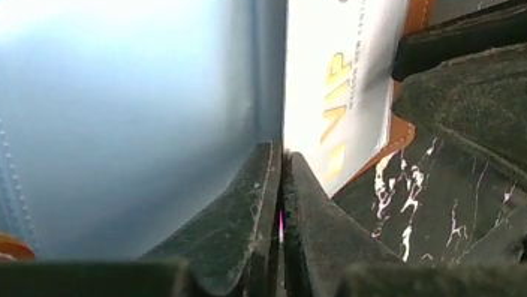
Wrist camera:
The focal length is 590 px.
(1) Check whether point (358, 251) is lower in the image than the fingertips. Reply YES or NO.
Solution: YES.
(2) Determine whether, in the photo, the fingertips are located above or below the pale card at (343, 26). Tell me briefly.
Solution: In the photo, the fingertips are below the pale card at (343, 26).
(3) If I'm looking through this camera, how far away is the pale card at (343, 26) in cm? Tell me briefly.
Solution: 15.0 centimetres or so.
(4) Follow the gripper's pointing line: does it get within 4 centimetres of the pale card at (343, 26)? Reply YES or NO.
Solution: YES
